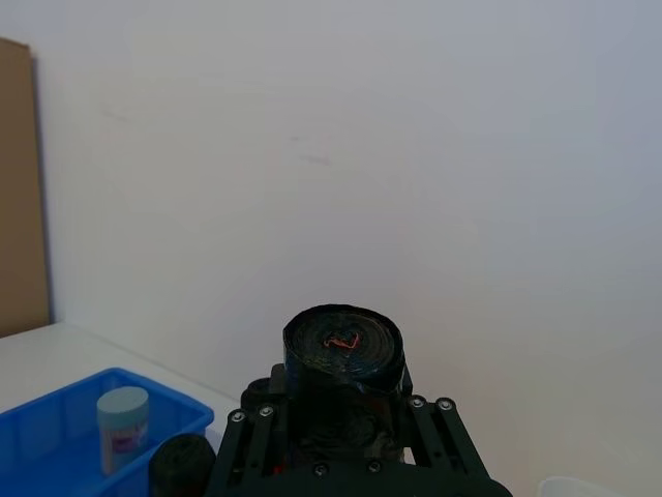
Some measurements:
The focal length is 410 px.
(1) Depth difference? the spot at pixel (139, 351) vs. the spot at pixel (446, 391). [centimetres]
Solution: around 25.8 cm
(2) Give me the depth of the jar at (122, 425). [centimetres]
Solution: around 41.5 cm
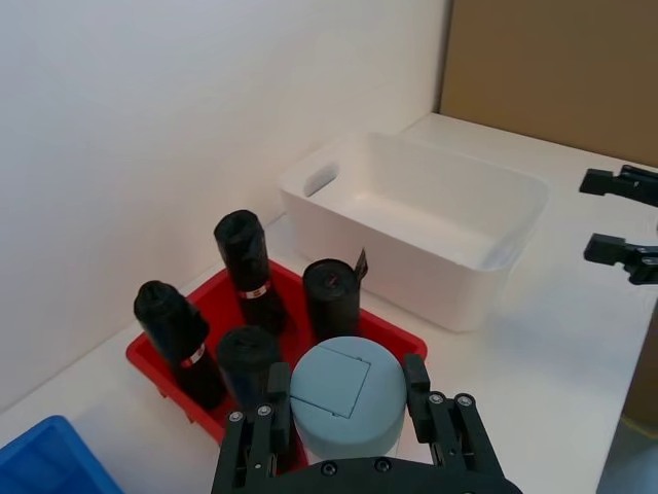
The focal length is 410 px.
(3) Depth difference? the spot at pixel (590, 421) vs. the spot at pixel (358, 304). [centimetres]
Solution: around 5.8 cm
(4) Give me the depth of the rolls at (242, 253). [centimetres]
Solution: around 36.3 cm
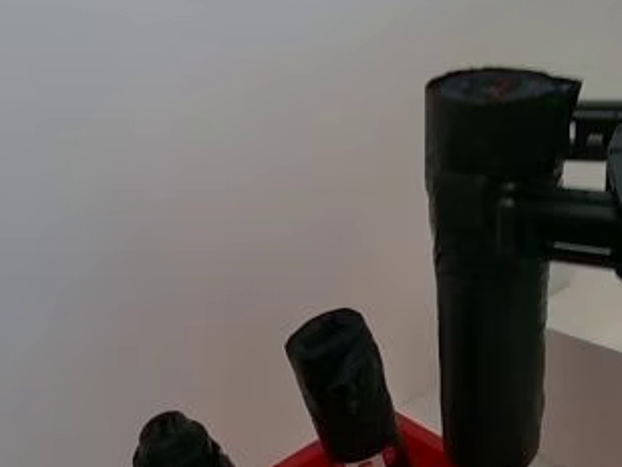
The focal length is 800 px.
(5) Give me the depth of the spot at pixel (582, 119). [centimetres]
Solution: around 28.6 cm
